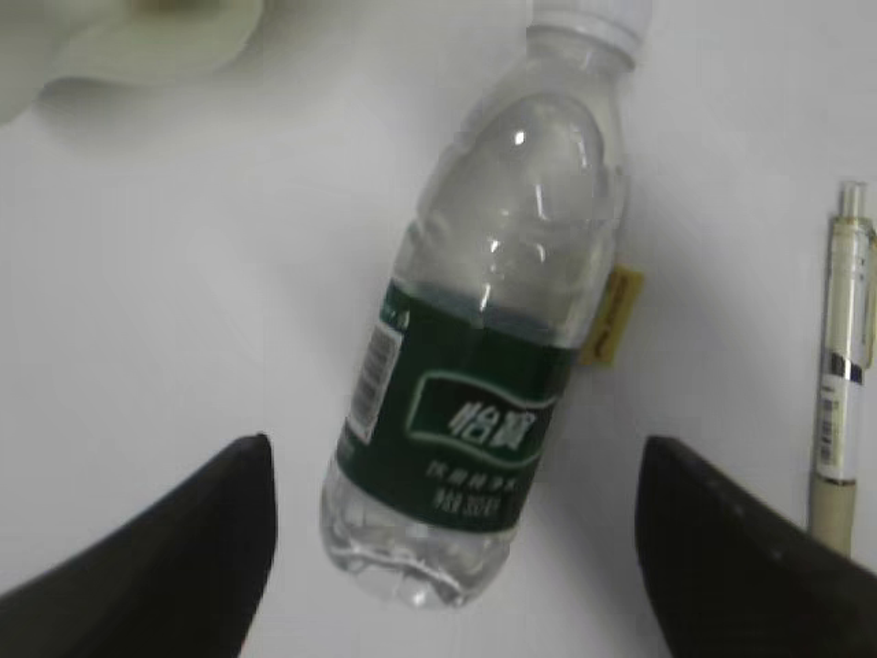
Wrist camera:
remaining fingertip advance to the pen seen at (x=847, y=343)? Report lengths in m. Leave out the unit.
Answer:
0.096
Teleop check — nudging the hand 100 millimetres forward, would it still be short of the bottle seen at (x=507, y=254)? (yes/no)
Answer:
no
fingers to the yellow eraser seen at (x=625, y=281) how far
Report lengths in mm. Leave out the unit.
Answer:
118
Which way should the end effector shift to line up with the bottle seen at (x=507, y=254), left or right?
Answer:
right
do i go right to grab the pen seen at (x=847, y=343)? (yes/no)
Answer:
yes
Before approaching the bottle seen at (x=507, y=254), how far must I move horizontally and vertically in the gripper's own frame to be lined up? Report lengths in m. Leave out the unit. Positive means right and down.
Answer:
(0.015, -0.026)
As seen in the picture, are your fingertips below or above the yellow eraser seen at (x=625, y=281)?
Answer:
below
